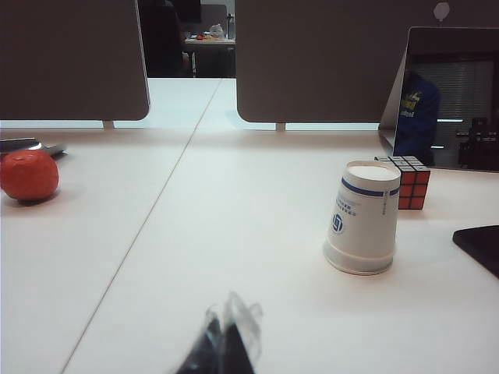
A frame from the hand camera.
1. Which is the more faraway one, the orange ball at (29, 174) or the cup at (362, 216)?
orange ball
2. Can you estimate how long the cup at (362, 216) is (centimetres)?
12.0
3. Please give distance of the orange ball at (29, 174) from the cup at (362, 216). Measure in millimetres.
421
